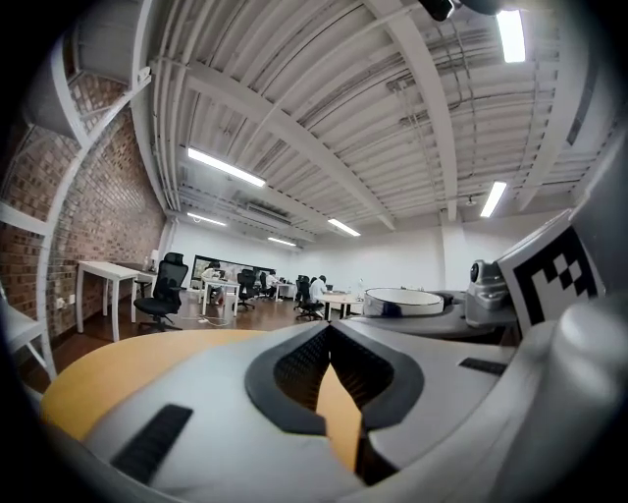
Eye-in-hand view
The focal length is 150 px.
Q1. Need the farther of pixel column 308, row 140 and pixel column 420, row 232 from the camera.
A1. pixel column 420, row 232

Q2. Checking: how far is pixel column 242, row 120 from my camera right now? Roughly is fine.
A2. 147 centimetres

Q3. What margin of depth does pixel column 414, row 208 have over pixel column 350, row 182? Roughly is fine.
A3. 102 centimetres

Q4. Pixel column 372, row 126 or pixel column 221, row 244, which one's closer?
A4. pixel column 372, row 126

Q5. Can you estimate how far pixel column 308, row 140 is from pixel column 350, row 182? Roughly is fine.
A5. 102 centimetres

